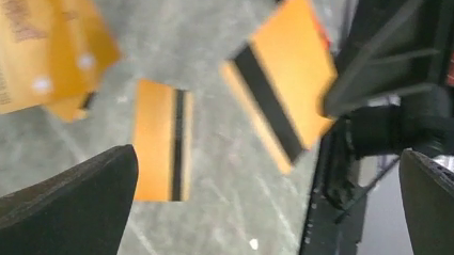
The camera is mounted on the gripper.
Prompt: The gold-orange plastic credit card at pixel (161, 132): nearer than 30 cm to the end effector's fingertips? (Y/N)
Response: Y

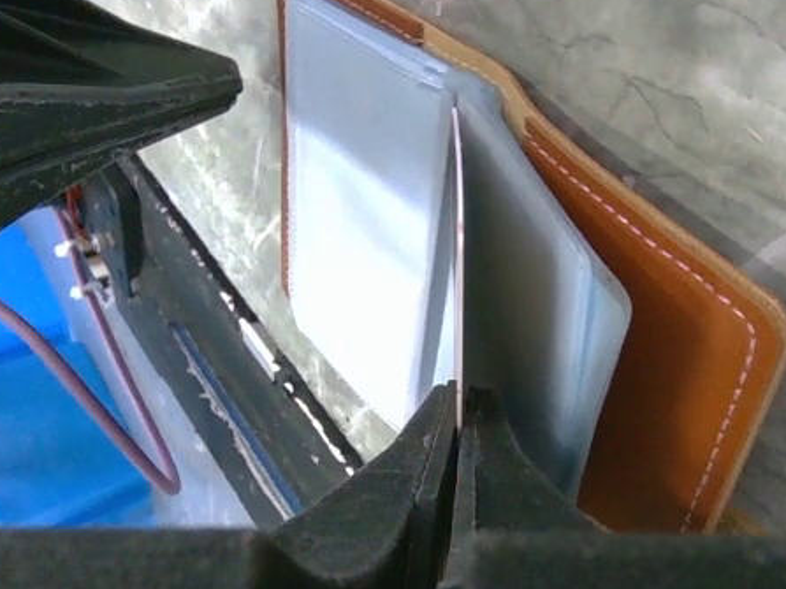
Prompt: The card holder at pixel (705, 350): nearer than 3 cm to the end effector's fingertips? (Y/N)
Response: N

